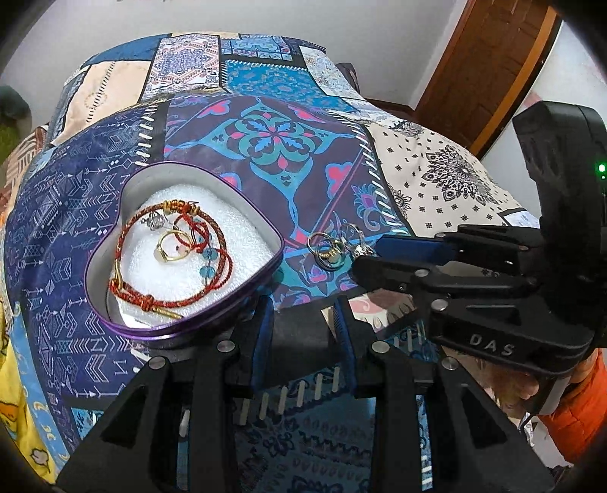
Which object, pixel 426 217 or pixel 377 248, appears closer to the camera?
pixel 377 248

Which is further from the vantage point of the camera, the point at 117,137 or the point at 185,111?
the point at 185,111

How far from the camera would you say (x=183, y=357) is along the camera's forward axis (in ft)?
0.313

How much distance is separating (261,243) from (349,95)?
533 mm

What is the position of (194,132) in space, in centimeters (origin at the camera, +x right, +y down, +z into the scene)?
(-9.1, -9.3, 16.2)

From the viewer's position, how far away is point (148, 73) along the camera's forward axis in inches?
12.75

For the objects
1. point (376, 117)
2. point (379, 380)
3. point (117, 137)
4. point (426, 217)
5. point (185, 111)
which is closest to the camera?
point (379, 380)

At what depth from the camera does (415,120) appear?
5.785 feet

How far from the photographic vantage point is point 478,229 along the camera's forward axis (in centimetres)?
13.2

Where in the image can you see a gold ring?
(173, 248)

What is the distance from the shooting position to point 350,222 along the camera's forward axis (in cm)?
18.3

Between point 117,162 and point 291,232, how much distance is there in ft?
0.516

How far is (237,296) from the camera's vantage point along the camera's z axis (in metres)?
0.096

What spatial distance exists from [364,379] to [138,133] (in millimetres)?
229

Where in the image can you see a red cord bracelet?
(166, 273)

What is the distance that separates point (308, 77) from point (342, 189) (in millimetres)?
472

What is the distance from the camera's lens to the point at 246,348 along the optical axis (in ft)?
0.263

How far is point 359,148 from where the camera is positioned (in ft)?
0.683

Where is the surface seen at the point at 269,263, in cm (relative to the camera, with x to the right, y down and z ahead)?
(-1.6, 0.9, 10.6)

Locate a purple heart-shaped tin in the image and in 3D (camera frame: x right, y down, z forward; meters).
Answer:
(189, 325), at (-0.047, 0.033, 0.083)
